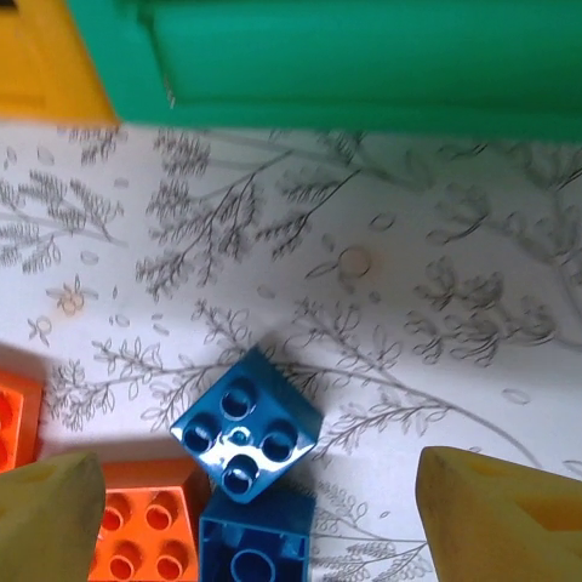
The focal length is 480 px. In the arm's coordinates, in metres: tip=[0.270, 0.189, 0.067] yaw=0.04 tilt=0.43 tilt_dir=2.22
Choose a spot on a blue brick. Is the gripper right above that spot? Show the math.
Blue brick: pixel (247, 438)
Spot straight below the gripper: (293, 408)
Error right in the picture ≈ -0.013 m
Error up in the picture ≈ -0.008 m
Picture right, in the arm's axes = (cos(yaw), sin(yaw)) = (cos(0.04), sin(0.04)) = (0.999, 0.040)
Picture up, in the arm's axes = (-sin(yaw), cos(yaw)) = (-0.040, 0.999)
Move = error right × picture right + error up × picture up = -0.013 × (0.999, 0.040) + (-0.008) × (-0.040, 0.999) = (-0.013, -0.009) m
Goal = tip + move = (0.270, 0.189) + (-0.013, -0.009) = (0.257, 0.180) m
Length of the move = √((-0.013)² + (-0.009)²) = 0.016 m
Lined up (within 0.02 m)? 0.016 < 0.02, so yes
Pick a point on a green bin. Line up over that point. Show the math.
Green bin: pixel (372, 55)
Spot straight below the gripper: (293, 408)
Error right in the picture ≈ 0.021 m
Error up in the picture ≈ 0.081 m
Picture right, in the arm's axes = (cos(yaw), sin(yaw)) = (cos(0.04), sin(0.04)) = (0.999, 0.040)
Picture up, in the arm's axes = (-sin(yaw), cos(yaw)) = (-0.040, 0.999)
Move = error right × picture right + error up × picture up = 0.021 × (0.999, 0.040) + 0.081 × (-0.040, 0.999) = (0.018, 0.082) m
Goal = tip + move = (0.270, 0.189) + (0.018, 0.082) = (0.288, 0.271) m
Length of the move = √(0.018² + 0.082²) = 0.084 m
Lined up before the move (within 0.02 m)? 0.084 ≥ 0.02, so no
